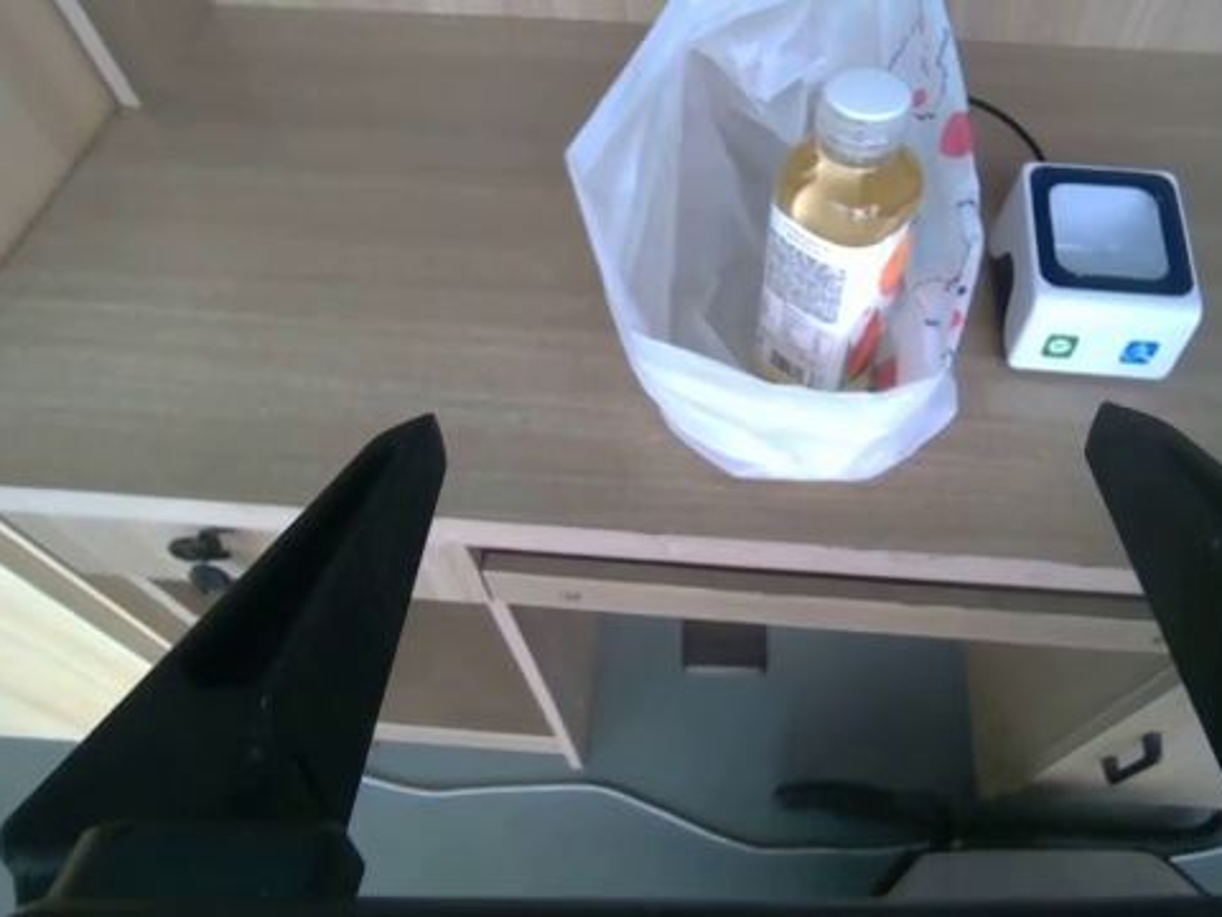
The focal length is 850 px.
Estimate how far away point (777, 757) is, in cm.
103.4
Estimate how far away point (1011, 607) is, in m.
0.503
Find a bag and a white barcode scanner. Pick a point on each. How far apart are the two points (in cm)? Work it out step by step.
Bag: pixel (698, 123), depth: about 53.4 cm
White barcode scanner: pixel (1101, 301), depth: about 44.4 cm
Gap across the image: about 24.8 cm
Depth gap = 53.4 - 44.4 = 9.0 cm
Distance = sqrt(gap across the image^2 + depth gap^2) = sqrt(24.8^2 + 9.0^2) = 26.4 cm
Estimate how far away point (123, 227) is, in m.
0.544
